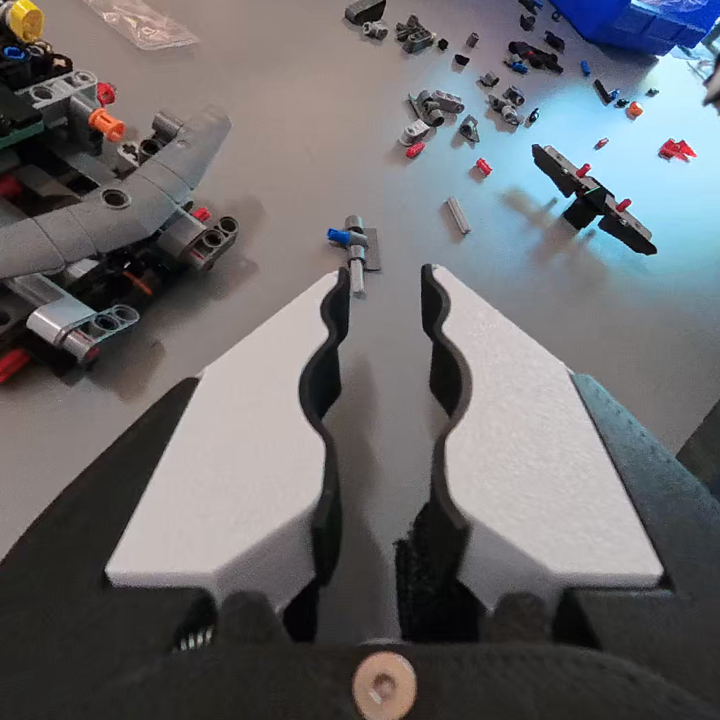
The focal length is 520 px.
Input: Determine whether point 15,25 or point 523,393 is closer to the camera.
Output: point 523,393
Input: Between point 0,239 and the blue pin located at 335,235, what's closest to the camera?
Output: point 0,239
Input: Could you estimate how far point 132,298 is from the camera?
Output: about 16.4 cm
